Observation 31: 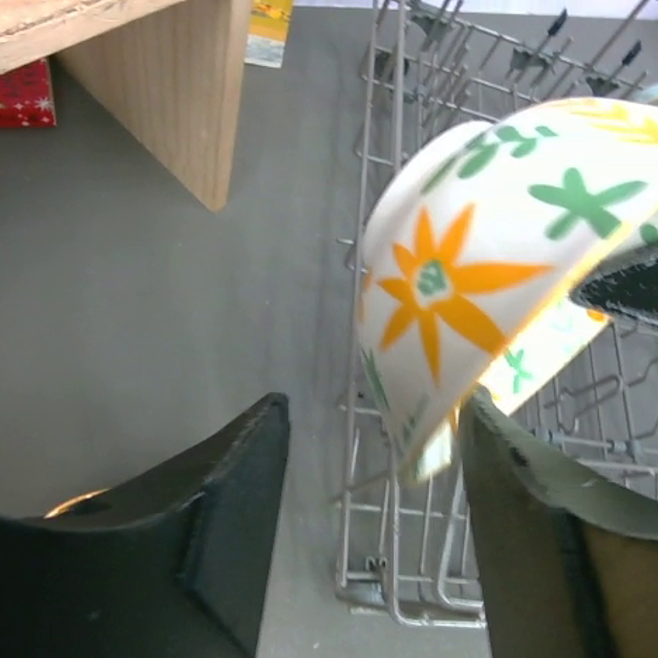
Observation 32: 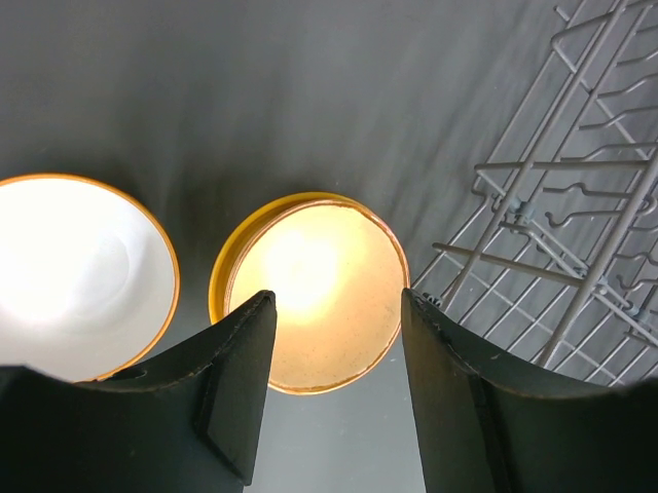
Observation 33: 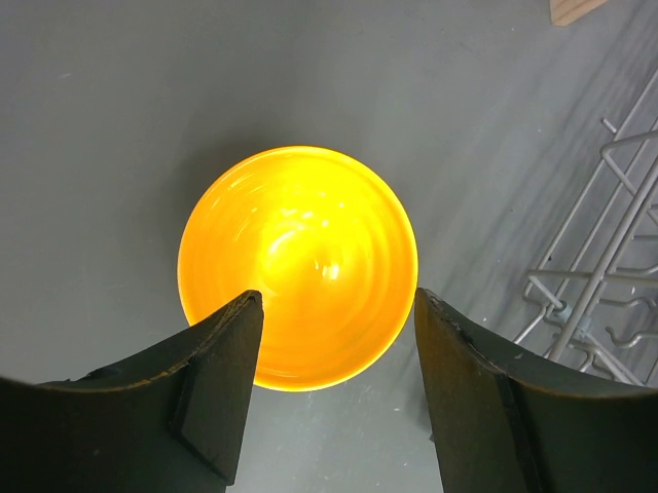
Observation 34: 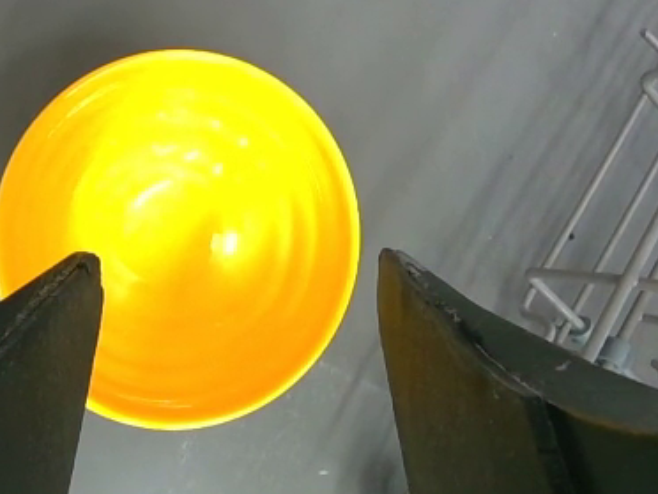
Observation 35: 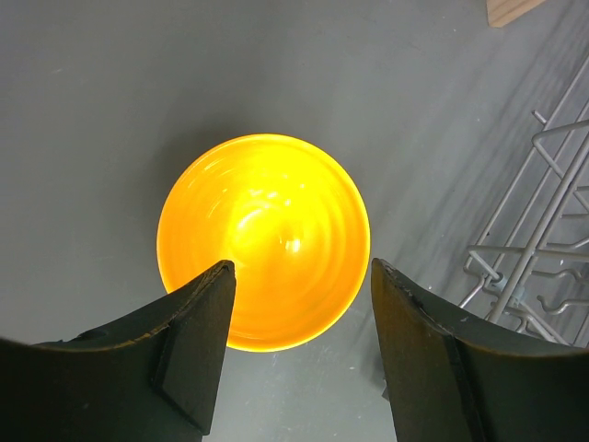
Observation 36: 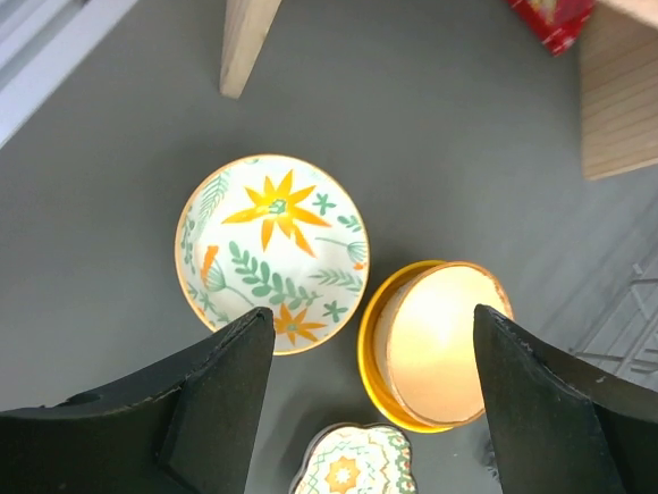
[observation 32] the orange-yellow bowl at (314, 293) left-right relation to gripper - left
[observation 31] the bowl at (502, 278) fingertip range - 0.06 m
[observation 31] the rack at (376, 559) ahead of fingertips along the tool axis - 0.04 m
